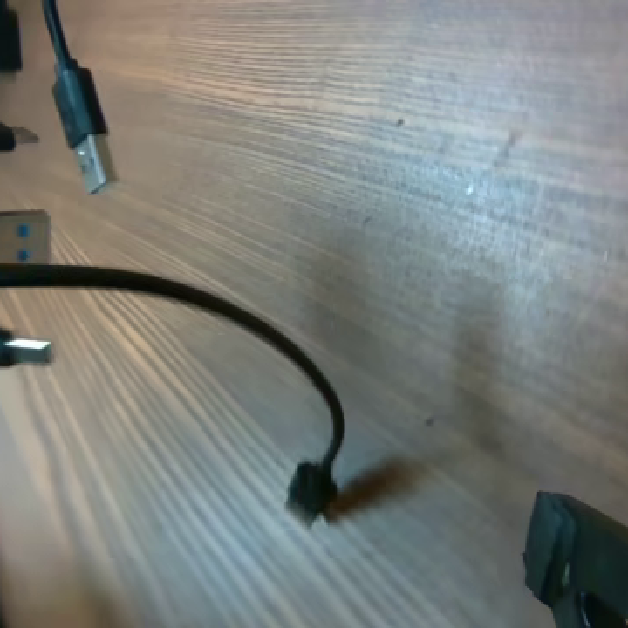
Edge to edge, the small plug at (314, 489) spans 0.016 metres.
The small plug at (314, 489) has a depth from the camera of 0.197 metres.
